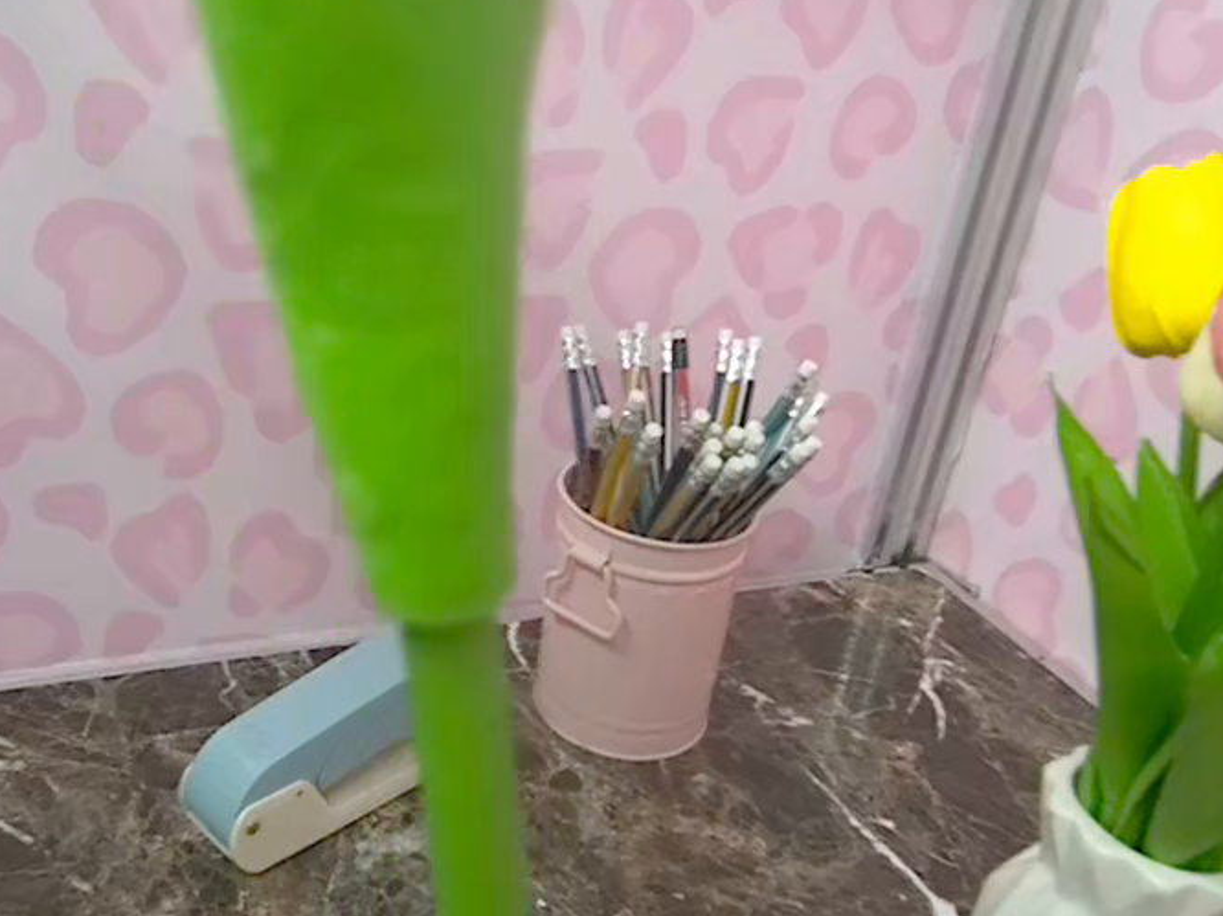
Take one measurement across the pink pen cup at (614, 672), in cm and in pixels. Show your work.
Actual size ≈ 10.8 cm
Opposite edges: (596, 752), (647, 538)
Size in pixels = √((647 − 596)² + (752 − 538)²) = 220 px
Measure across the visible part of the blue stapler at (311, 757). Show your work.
Actual size ≈ 6.3 cm
Opposite edges: (275, 694), (349, 823)
Size in pixels = √((349 − 275)² + (823 − 694)²) = 149 px
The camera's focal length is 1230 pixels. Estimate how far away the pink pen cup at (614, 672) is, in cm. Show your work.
Distance from the camera = focal length × actual size / size in pixels = 1230 × 10.8 / 220 = 60.4 cm
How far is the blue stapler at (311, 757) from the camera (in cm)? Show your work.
Distance from the camera = focal length × actual size / size in pixels = 1230 × 6.3 / 149 = 52.0 cm
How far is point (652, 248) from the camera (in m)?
0.708
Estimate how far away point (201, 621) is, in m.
0.706
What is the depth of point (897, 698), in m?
0.678
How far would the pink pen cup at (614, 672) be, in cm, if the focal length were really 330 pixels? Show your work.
Distance from the camera = focal length × actual size / size in pixels = 330 × 10.8 / 220 = 16.2 cm
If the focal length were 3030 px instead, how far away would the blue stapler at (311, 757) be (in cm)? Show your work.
Distance from the camera = focal length × actual size / size in pixels = 3030 × 6.3 / 149 = 128.1 cm
